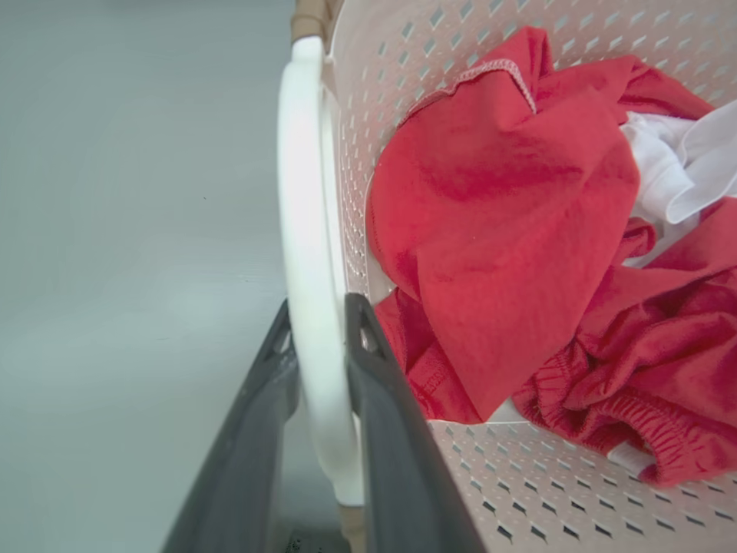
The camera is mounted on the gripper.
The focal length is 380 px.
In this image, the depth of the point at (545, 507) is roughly 0.18 m.
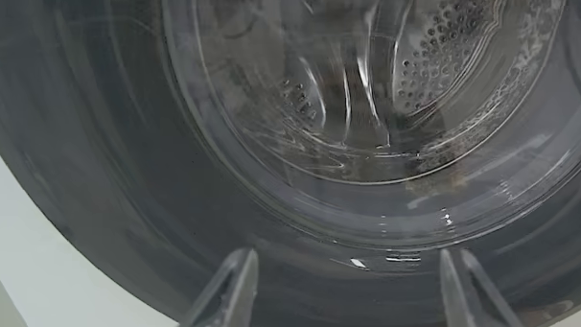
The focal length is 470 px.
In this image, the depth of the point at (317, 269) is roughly 0.34 m.
